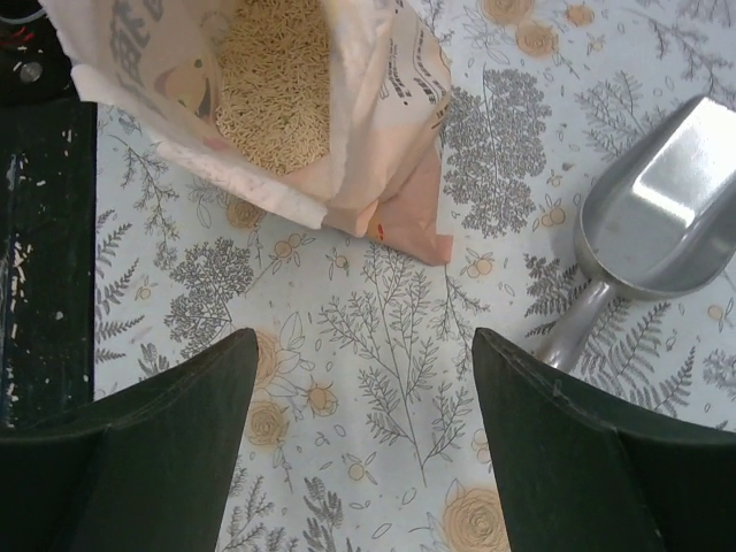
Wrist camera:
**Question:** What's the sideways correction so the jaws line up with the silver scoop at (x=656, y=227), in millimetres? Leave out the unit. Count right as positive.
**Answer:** +184

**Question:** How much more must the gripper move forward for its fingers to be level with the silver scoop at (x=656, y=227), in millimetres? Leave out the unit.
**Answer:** 130

